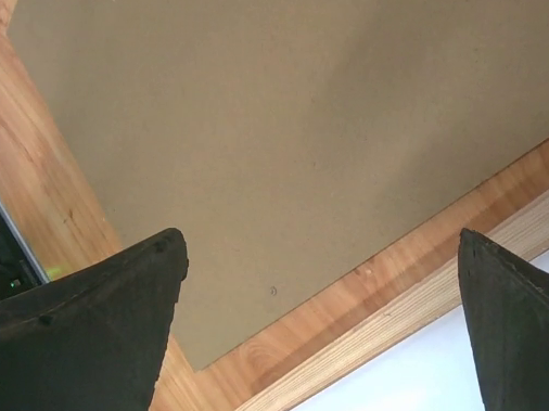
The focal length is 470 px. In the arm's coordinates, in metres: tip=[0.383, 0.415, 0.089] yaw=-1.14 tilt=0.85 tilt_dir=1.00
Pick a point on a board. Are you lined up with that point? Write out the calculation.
Board: pixel (314, 67)
Spot straight below the gripper: (406, 198)
Error right in the picture ≈ -0.049 m
Error up in the picture ≈ 0.059 m
Picture right, in the arm's axes = (cos(yaw), sin(yaw)) = (cos(-1.14), sin(-1.14)) = (0.418, -0.909)
Picture up, in the arm's axes = (-sin(yaw), cos(yaw)) = (0.909, 0.418)
Move = error right × picture right + error up × picture up = -0.049 × (0.418, -0.909) + 0.059 × (0.909, 0.418) = (0.033, 0.069) m
Target = tip + move = (0.383, 0.415) + (0.033, 0.069) = (0.416, 0.484) m
Distance to move = √(0.033² + 0.069²) = 0.076 m
Lined up (within 0.02 m)? 0.076 ≥ 0.02, so no
